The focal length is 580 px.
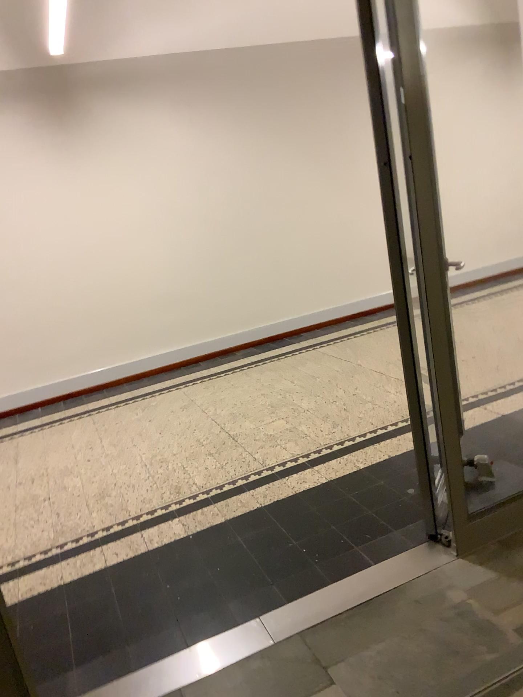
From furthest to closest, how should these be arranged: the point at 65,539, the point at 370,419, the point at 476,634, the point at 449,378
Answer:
the point at 370,419 → the point at 65,539 → the point at 449,378 → the point at 476,634

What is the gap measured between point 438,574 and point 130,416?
3155 mm

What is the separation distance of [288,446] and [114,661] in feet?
5.75

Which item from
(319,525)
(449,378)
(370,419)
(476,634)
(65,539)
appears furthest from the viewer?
(370,419)

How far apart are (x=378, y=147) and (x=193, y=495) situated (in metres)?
2.10

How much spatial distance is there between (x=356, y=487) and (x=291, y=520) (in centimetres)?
41

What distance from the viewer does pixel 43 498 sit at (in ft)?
11.9

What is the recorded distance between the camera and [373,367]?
4.77m

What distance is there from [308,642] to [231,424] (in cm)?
222

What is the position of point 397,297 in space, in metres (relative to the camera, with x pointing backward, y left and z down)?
(-2.20, -0.52, -0.17)

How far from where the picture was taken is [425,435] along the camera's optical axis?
2.45 m

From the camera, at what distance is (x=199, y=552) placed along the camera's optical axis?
2684mm

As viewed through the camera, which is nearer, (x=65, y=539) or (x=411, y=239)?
(x=411, y=239)

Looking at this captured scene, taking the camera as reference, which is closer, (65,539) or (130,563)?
(130,563)

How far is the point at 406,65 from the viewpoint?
1900mm

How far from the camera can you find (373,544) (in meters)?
2.48

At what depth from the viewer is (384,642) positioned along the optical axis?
1949 mm

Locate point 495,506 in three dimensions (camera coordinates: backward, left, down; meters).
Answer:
(-2.53, -1.03, 0.72)

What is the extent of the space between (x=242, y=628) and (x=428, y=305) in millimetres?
1377

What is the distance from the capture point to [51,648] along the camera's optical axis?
2.23 meters

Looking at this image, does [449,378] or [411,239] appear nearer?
[411,239]

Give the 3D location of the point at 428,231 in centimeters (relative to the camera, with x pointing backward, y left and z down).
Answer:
(-204, -59, -39)

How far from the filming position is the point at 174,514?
3.08m
